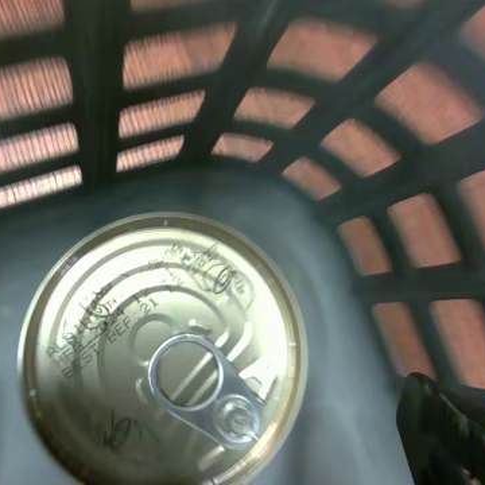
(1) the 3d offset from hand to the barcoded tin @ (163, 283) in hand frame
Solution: Left by 4 mm / up by 9 mm / forward by 33 mm
